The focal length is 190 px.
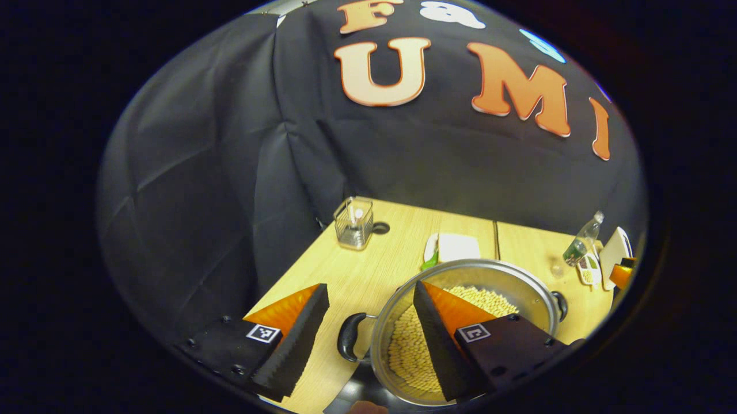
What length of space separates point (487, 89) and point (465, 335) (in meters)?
0.487

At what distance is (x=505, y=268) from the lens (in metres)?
0.185

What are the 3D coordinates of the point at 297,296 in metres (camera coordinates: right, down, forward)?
(-0.050, 0.070, 0.111)

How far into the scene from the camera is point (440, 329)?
2.88 inches

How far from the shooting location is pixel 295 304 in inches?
3.96

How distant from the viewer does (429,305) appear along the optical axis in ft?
0.334

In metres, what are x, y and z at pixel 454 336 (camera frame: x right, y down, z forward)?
(0.043, 0.072, 0.064)

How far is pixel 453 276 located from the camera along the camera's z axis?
21.1 centimetres

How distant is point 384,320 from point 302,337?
0.393 ft

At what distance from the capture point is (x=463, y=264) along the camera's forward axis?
0.203m

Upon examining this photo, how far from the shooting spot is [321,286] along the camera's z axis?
0.132 m

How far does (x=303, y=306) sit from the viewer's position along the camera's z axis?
99 millimetres

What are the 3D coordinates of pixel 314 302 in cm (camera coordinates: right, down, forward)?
(-3.6, 7.1, 10.7)

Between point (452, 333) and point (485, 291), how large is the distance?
205 millimetres

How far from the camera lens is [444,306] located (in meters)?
0.097
